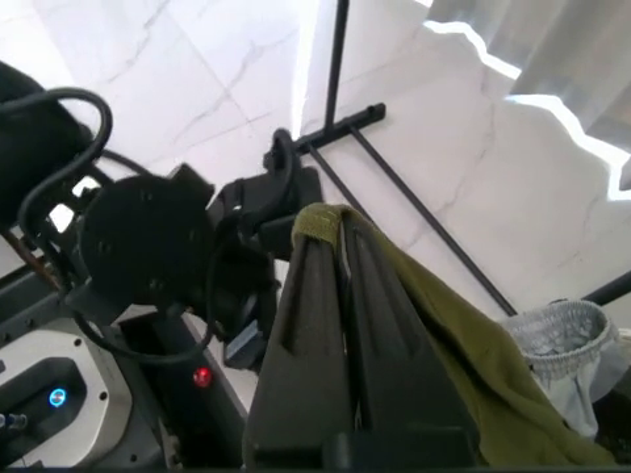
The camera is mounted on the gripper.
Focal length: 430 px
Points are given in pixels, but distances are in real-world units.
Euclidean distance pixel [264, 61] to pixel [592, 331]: 1.22 metres.
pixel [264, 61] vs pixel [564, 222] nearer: Pixel [564, 222].
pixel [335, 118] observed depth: 1.28 metres.
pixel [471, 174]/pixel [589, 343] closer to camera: Pixel [589, 343].
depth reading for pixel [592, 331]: 0.48 metres.
